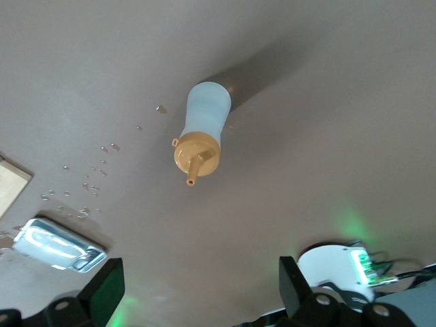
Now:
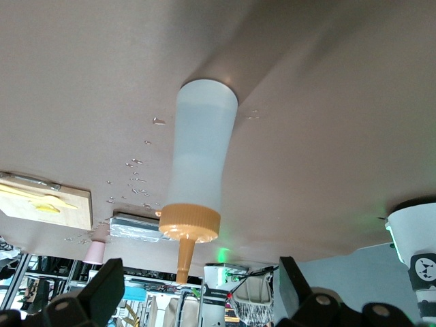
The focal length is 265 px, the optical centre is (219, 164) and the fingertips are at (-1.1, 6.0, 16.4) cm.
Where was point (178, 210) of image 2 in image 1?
[197, 134]
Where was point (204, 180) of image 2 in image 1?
[215, 127]
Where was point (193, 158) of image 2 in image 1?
[206, 115]
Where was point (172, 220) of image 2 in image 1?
[192, 139]
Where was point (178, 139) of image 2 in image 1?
[194, 107]
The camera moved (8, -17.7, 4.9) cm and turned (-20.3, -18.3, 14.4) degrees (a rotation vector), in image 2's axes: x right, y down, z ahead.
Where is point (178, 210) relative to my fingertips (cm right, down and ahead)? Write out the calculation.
Match in image 1: (197, 134)
Lens distortion: small
With the camera's turn undone = (197, 134) rotated by (20.3, 18.3, -14.4) degrees = (264, 25)
Shift in y = 25 − 210 = -185 px
Pixels from centre = 25 − 164 = -139 px
Depth = (focal length × move down − pixels from centre × move ahead) / shift = (265 × (-17.7) − (-139) × 4.9) / (-185) = (-4690.5 − (-681.1)) / (-185) = -4009.4 / (-185) = 21.7 cm
Right of the camera = (x − centre x) × depth / focal length = (178 − 219) × 21.7 / 265 = -3.4 cm
Down from the camera = (y − centre y) × depth / focal length = (210 − 164) × 21.7 / 265 = 3.8 cm
From the fingertips = (right, down, depth) − fingertips = (-3.4, 3.8, 21.7) − (-1.1, 6.0, 16.4) = (-2.3, -2.2, 5.3) cm
If I closed now, would that point be between the fingertips? no
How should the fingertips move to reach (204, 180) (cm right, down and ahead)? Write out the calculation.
Match in image 1: (215, 127)
Lens distortion: small
With the camera's turn undone = (215, 127) rotated by (20.3, 18.3, -14.4) degrees = (283, 8)
Shift in y = 8 − 180 = -172 px
Pixels from centre = 8 − 164 = -156 px
Depth = (focal length × move down − pixels from centre × move ahead) / shift = (265 × (-17.7) − (-156) × 4.9) / (-172) = (-4690.5 − (-764.4)) / (-172) = -3926.1 / (-172) = 22.8 cm
Right of the camera = (x − centre x) × depth / focal length = (204 − 219) × 22.8 / 265 = -1.3 cm
Down from the camera = (y − centre y) × depth / focal length = (180 − 164) × 22.8 / 265 = 1.4 cm
From the fingertips = (right, down, depth) − fingertips = (-1.3, 1.4, 22.8) − (-1.1, 6.0, 16.4) = (-0.2, -4.6, 6.4) cm
If I closed now, would that point be between the fingertips? no
